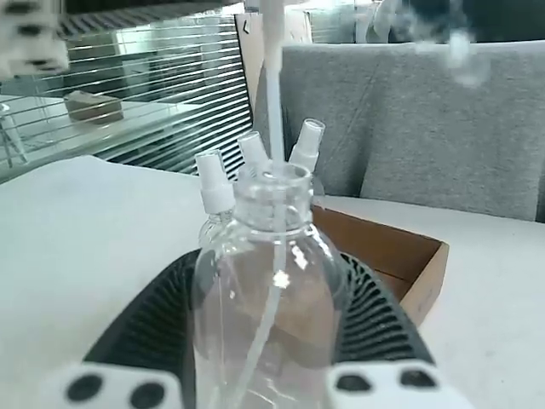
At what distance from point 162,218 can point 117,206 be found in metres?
0.098

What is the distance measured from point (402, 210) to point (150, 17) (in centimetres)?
49.1

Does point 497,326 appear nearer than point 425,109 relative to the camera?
Yes

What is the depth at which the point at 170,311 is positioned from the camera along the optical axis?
0.330 feet

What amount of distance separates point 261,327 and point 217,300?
15 millimetres

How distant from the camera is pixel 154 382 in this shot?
74 mm

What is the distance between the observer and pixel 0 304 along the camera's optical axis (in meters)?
0.413

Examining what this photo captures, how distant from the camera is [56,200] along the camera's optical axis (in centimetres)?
66.1

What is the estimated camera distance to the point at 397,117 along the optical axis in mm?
496

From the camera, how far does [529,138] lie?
0.446 metres

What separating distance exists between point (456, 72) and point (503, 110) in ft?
0.226

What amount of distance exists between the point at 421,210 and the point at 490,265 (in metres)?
0.132

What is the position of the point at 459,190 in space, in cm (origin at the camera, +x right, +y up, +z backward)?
(23.6, 1.9, -50.8)

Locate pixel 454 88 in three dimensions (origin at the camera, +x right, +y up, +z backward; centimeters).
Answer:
(20.1, 13.5, -44.7)

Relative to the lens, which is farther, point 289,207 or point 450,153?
point 450,153

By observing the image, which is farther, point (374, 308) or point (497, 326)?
point (497, 326)

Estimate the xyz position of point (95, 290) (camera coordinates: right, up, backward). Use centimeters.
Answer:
(-20.8, -9.6, -43.5)

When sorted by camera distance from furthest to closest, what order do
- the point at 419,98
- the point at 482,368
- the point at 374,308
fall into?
the point at 419,98
the point at 482,368
the point at 374,308

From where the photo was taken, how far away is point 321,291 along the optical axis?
0.110 metres

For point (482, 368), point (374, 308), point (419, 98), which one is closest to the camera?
point (374, 308)

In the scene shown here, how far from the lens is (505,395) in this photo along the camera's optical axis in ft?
0.924

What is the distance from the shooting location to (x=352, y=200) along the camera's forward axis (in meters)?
0.588

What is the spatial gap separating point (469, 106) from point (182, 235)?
1.309 ft
